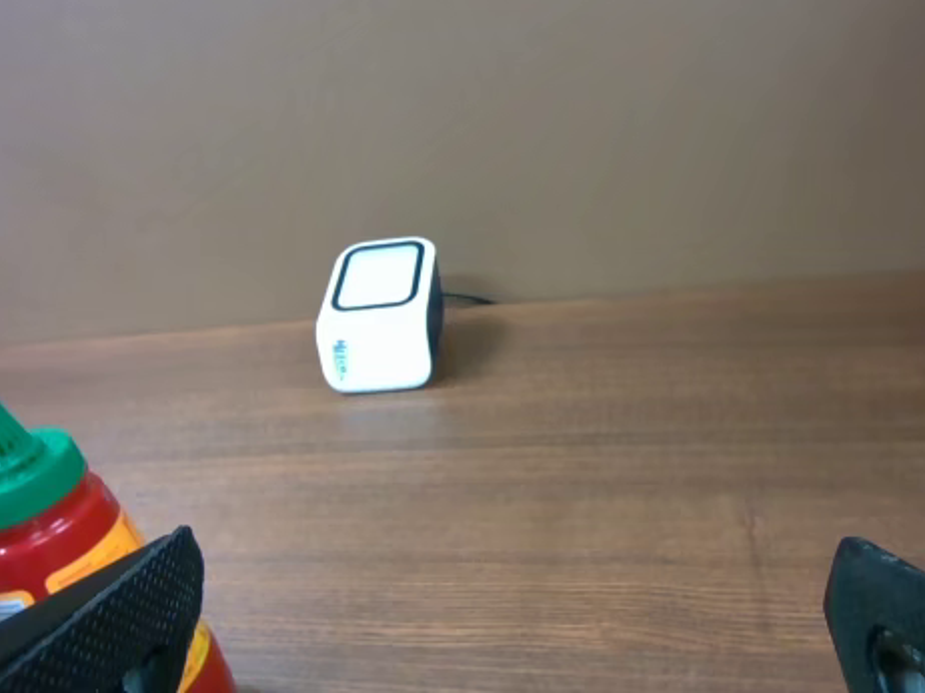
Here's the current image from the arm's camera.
Question: Quick check: fingertips to the bottle, along the approach axis, how far, in cm?
Answer: 7.8 cm

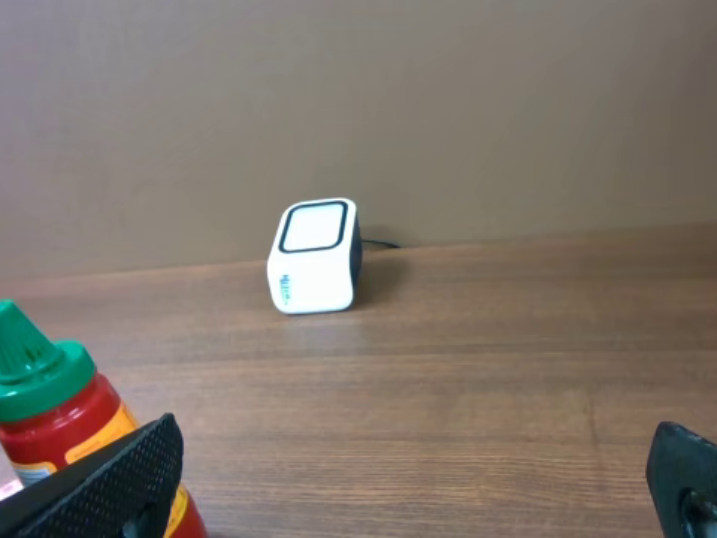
Question: Quick check: fingertips to the bottle, along the approach axis, how far, in cm?
Answer: 7.8 cm

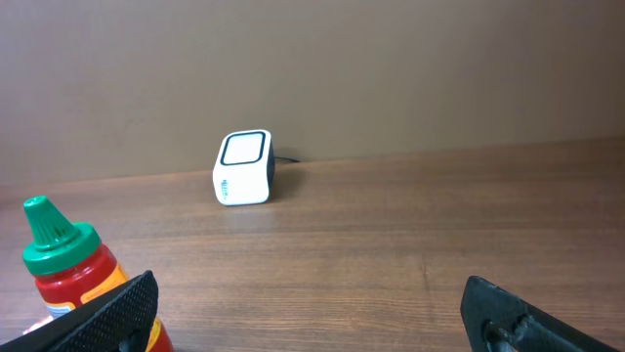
Question: Quick check: fingertips to the bottle, along the approach axis, how far, in cm?
Answer: 7.8 cm

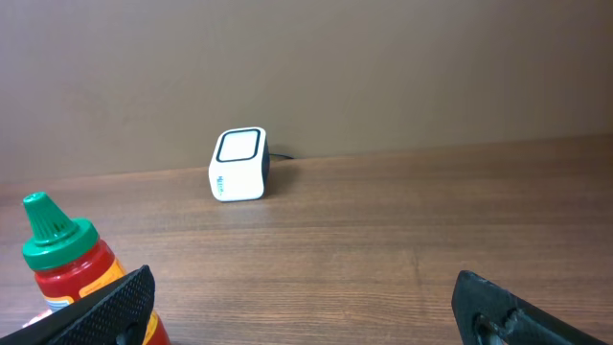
Question: Quick check: fingertips to the bottle, along the approach axis, how far, in cm?
Answer: 7.8 cm

